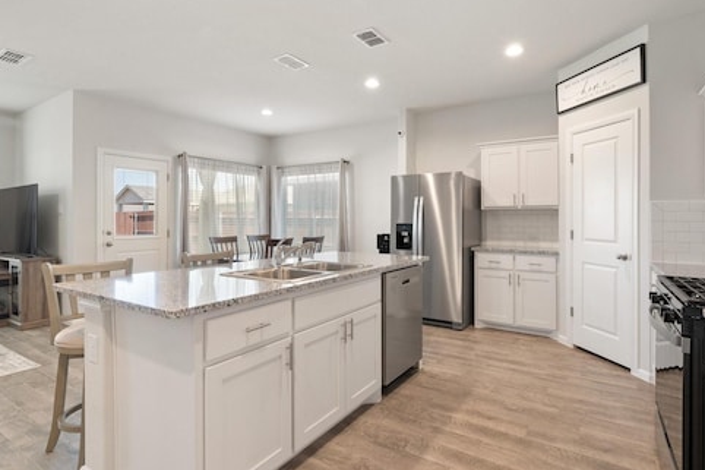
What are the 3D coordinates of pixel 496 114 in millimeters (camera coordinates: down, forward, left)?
(-1488, 4813, -1791)

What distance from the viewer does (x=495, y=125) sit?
4827 mm

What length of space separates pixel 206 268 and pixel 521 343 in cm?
310

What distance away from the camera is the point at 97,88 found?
4.40m

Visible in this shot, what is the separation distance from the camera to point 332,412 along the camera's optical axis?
2166 mm

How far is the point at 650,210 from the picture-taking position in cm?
294

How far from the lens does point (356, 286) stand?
2392 mm

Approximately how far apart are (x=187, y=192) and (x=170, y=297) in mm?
4341

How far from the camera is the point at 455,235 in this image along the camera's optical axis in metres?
4.37

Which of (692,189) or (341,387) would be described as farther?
(692,189)

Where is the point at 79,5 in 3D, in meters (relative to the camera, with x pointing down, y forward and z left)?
(-1.58, 2.75, 1.87)

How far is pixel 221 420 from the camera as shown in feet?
5.02

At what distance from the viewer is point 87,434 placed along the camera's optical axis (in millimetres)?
1843

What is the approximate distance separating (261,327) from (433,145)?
4.19m

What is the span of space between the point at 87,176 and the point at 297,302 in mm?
4007

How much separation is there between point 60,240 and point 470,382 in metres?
4.83

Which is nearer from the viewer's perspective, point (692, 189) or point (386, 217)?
point (692, 189)

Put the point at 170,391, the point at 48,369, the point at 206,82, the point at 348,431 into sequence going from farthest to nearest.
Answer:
the point at 206,82
the point at 48,369
the point at 348,431
the point at 170,391

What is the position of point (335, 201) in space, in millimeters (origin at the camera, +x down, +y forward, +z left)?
(-526, 6118, 253)

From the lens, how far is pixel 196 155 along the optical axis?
18.9 ft

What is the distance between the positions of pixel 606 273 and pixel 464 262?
142 centimetres

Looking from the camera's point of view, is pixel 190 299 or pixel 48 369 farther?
pixel 48 369

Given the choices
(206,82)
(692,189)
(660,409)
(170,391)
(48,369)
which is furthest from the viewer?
(206,82)
